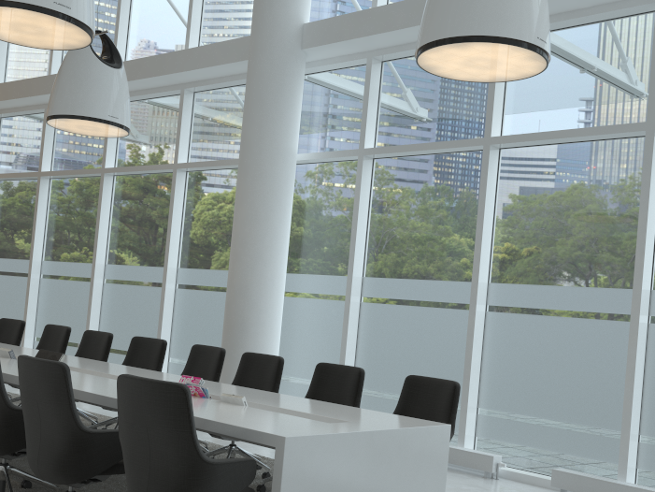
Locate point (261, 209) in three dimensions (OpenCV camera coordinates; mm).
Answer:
(-732, -404, 9157)

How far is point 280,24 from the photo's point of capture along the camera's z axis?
30.6 ft

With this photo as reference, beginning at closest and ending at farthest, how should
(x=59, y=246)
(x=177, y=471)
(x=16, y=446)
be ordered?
(x=177, y=471) → (x=16, y=446) → (x=59, y=246)

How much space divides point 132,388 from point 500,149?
537 centimetres

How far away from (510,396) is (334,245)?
2780mm

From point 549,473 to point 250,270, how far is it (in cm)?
376

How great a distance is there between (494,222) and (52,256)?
7.69 m

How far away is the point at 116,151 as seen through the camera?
12.3 m

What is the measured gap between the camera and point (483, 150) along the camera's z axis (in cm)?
816

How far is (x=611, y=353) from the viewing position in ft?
23.6

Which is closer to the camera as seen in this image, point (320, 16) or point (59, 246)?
point (320, 16)

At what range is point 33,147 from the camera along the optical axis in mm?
13624

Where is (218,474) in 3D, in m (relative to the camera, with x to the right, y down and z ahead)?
(-0.50, 1.05, 3.75)

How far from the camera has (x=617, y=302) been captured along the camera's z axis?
721 centimetres

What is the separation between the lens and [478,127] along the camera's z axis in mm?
8432

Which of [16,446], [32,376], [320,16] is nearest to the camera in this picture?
[32,376]

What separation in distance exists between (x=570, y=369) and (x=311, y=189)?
3.82 m

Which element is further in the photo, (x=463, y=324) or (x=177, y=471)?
(x=463, y=324)

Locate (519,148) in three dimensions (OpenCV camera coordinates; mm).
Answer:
(1841, -934, 8085)

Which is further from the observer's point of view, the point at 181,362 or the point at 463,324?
the point at 181,362

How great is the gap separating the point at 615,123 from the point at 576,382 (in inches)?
90.8

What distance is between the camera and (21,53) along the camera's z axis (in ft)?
46.3

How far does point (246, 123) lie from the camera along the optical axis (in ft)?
30.8
